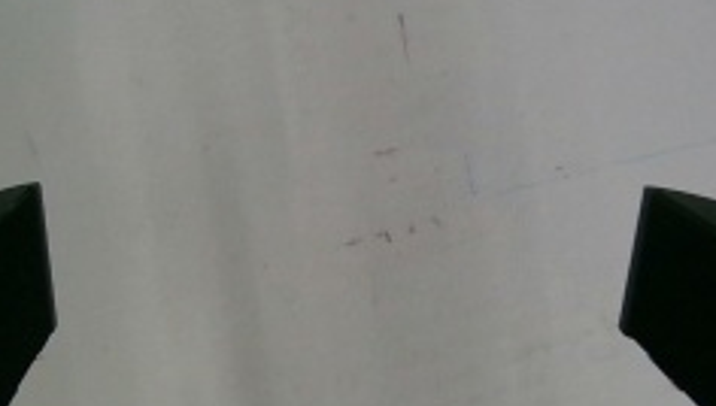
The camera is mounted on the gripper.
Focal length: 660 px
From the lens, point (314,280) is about 21.7 centimeters away.
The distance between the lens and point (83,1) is 19.5 centimeters.
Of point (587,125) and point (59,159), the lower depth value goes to point (59,159).
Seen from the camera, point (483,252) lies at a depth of 23.1 centimeters.
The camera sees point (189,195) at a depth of 20.6 centimeters.
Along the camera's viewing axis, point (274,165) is 21.2 centimeters out.
